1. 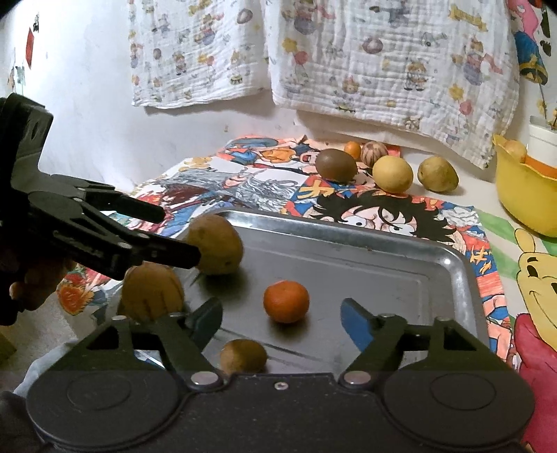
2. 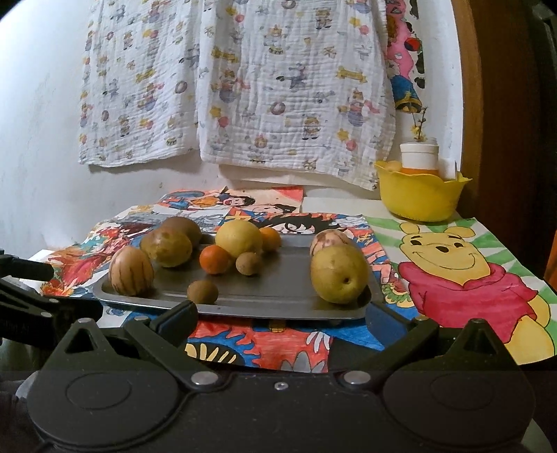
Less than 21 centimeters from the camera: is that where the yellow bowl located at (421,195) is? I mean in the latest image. No
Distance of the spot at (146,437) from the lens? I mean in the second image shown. Somewhere near 3.2 centimeters.
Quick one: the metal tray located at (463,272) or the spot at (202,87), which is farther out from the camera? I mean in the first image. I'd go with the spot at (202,87).
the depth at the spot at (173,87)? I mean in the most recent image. 55.5 centimeters, roughly.
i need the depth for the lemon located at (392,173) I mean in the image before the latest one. The camera is 32.9 centimeters from the lemon located at (392,173).
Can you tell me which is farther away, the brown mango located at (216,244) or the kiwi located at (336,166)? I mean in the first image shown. The farther one is the kiwi.
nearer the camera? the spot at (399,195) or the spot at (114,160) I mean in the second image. That would be the spot at (399,195).
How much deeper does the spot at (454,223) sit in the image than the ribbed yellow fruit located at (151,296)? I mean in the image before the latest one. The gap is 11.7 centimeters.
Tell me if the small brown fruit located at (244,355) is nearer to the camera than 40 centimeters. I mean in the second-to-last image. Yes
